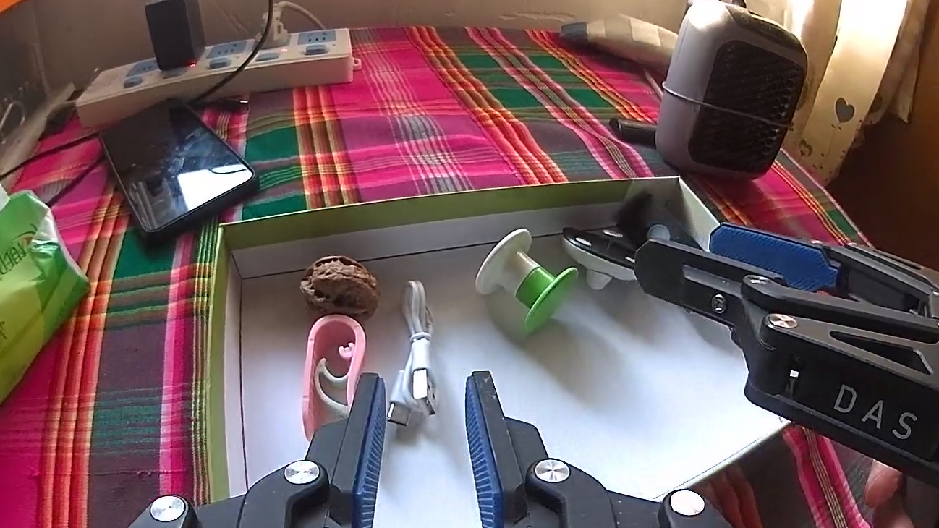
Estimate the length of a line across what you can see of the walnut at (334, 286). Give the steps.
Physical size ~ 3.2 cm
Opposite edges: (300, 283), (378, 290)
Size in pixels = sqrt((378 - 300)**2 + (290 - 283)**2) = 78 px
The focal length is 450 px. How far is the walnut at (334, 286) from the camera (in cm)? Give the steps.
Distance from the camera = focal length * physical size / size in pixels = 450 * 3.2 / 78 = 18.5 cm
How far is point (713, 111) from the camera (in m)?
0.242
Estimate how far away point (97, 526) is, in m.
0.117
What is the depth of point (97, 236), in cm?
21.3
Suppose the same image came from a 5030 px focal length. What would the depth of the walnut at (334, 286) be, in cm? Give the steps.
Distance from the camera = focal length * physical size / size in pixels = 5030 * 3.2 / 78 = 206.4 cm
